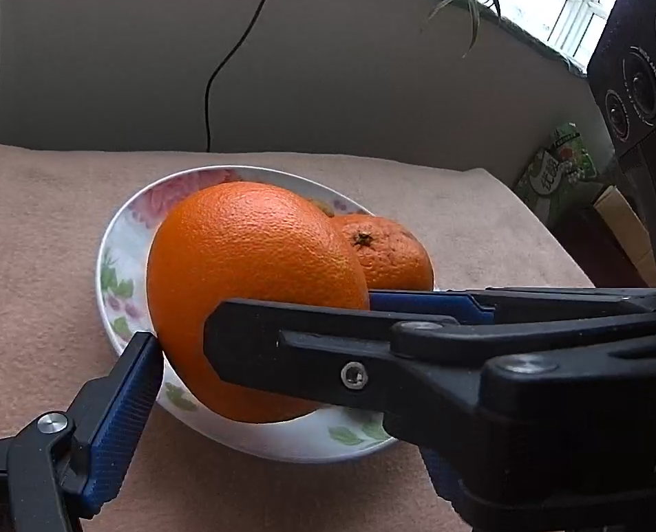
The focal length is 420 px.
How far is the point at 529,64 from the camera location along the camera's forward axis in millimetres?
600

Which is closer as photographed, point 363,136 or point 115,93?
point 115,93

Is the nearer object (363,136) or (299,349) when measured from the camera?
(299,349)

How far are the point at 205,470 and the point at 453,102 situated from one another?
1.952 feet

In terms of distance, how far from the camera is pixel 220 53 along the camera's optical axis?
378 millimetres

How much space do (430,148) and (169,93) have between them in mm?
413

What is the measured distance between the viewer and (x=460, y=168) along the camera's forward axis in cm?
71.5

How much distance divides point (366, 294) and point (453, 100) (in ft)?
1.843

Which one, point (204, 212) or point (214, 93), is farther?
point (214, 93)

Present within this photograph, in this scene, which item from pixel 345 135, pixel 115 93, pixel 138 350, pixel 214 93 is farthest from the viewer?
pixel 345 135

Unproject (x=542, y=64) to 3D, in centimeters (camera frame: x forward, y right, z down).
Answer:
(61.3, 38.8, -33.7)

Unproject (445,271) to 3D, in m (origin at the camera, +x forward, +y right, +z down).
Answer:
(0.310, 0.088, 0.005)

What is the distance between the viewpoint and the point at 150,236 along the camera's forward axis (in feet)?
0.644

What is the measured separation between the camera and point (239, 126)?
1.485 feet

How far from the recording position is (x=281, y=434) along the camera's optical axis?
15.1 cm

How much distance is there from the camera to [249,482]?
0.153m

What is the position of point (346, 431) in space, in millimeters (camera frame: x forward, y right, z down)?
(162, 9, 67)

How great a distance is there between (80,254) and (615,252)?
87.4 cm

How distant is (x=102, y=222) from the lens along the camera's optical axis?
218mm

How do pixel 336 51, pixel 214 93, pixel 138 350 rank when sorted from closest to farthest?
1. pixel 138 350
2. pixel 214 93
3. pixel 336 51

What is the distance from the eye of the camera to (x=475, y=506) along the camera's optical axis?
4.5 cm

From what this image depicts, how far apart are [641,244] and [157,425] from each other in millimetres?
867

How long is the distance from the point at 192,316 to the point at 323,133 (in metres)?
0.458
